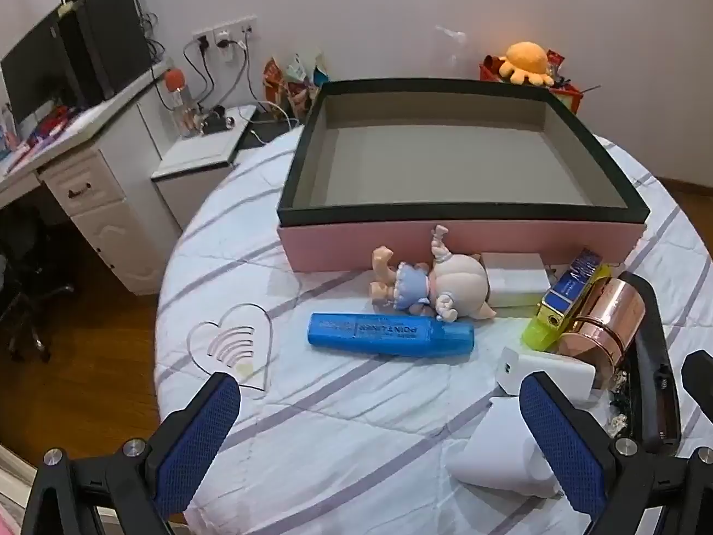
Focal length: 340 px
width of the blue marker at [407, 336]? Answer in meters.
0.024
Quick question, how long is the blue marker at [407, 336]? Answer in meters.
0.103
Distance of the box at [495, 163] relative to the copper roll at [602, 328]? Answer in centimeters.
21.9
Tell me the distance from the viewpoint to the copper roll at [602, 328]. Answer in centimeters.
16.6
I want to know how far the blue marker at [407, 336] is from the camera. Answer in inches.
7.9
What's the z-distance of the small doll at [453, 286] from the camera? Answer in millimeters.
204
